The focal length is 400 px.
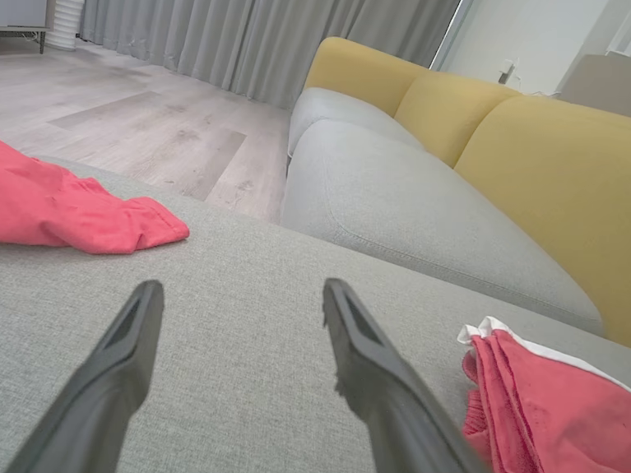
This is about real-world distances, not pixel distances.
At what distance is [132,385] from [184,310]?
21.6 cm

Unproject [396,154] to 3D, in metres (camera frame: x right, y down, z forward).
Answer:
(0.236, -0.244, 1.270)

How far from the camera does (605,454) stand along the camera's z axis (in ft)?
0.884

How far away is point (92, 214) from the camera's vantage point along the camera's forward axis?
31.9cm

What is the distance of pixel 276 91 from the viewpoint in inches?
144.74

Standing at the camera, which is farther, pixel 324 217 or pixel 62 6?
pixel 62 6

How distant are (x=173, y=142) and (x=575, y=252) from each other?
5.116ft

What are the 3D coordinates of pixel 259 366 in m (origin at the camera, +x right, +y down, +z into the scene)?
(-0.037, 0.088, 0.264)

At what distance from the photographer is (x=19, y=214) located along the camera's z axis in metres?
0.261

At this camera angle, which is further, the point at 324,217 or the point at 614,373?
the point at 324,217

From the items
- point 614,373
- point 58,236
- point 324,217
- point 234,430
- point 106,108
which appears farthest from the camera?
point 106,108

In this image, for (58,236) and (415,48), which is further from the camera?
(415,48)

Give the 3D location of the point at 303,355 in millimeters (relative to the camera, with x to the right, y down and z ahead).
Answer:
(-9, 86, 289)

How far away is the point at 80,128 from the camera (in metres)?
1.551

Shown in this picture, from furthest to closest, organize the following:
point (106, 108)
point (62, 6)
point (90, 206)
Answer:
point (62, 6) > point (106, 108) > point (90, 206)

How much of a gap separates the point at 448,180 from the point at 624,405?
988 mm

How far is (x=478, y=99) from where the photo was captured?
1805 mm

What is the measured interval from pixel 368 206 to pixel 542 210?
1.995 feet

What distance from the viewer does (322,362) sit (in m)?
0.291

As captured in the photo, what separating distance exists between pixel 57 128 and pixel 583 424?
177.0 cm

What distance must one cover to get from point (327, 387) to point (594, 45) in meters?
2.095

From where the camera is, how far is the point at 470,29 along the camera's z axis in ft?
10.118

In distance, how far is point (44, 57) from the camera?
235.8cm
